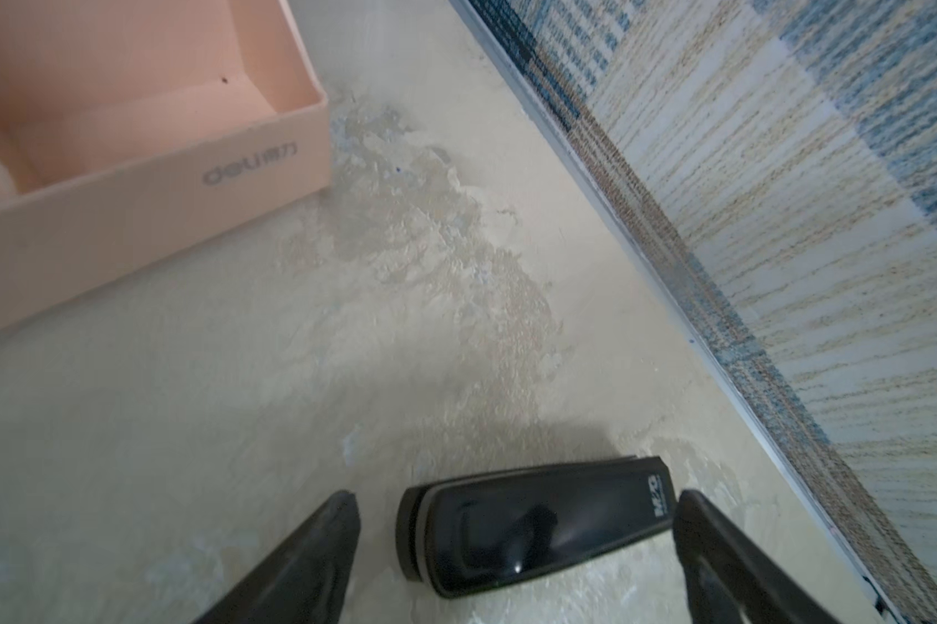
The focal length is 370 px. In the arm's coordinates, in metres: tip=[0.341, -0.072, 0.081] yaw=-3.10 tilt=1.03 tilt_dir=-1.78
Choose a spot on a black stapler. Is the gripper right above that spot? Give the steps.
Black stapler: pixel (533, 531)
Where the gripper would land: (489, 523)
Offset right in the image ≈ 0.015 m
Offset up in the image ≈ -0.002 m
Image right, in the arm's axes = (cos(yaw), sin(yaw)) = (cos(-3.10), sin(-3.10)) = (-0.999, -0.042)
Image up, in the arm's axes = (-sin(yaw), cos(yaw)) = (0.042, -0.999)
Move = offset right × image right + offset up × image up = 0.015 × (-0.999, -0.042) + (-0.002) × (0.042, -0.999) = (-0.015, 0.001) m
Goal = tip + move = (0.341, -0.072) + (-0.015, 0.001) = (0.326, -0.071) m
Distance to move = √((-0.015)² + 0.001²) = 0.015 m
Lined up (within 0.02 m)? 0.015 < 0.02, so yes
